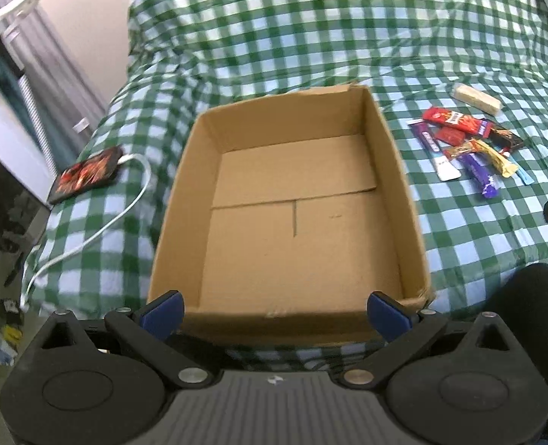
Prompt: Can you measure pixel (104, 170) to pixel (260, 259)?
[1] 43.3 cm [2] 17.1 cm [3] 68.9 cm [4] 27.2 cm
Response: [4]

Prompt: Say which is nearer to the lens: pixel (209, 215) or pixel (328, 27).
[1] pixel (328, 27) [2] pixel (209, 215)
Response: [2]

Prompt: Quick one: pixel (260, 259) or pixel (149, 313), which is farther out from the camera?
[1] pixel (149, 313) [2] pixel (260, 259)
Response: [2]

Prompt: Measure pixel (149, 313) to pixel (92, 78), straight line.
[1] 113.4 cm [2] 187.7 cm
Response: [1]

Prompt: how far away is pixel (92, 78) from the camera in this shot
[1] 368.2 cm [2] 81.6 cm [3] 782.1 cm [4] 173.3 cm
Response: [2]

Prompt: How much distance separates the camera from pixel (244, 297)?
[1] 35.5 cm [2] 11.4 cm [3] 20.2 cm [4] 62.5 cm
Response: [1]

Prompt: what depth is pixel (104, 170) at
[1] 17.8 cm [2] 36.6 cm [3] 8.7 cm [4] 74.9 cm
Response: [2]

